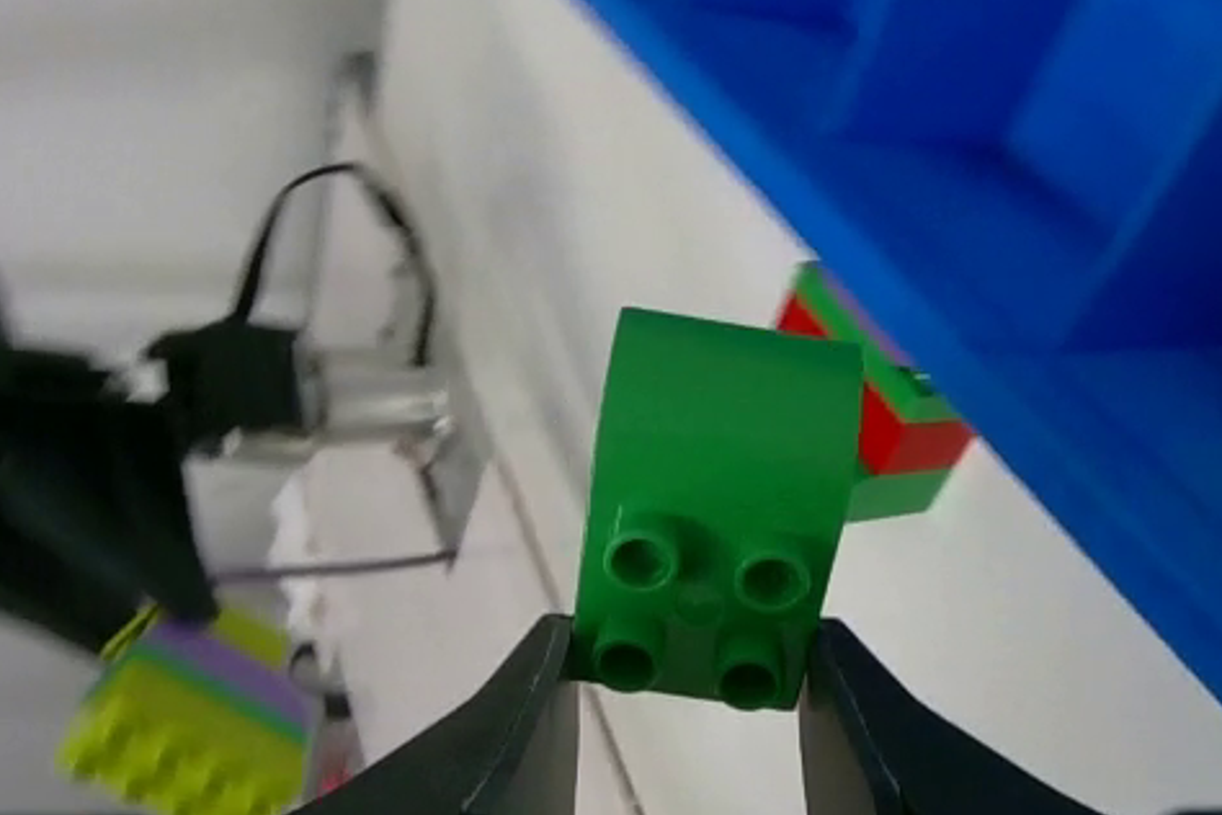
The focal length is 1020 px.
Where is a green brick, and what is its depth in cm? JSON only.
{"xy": [715, 462], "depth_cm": 11.5}
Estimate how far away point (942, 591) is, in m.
0.307
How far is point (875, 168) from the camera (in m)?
0.233
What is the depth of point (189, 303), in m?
0.981
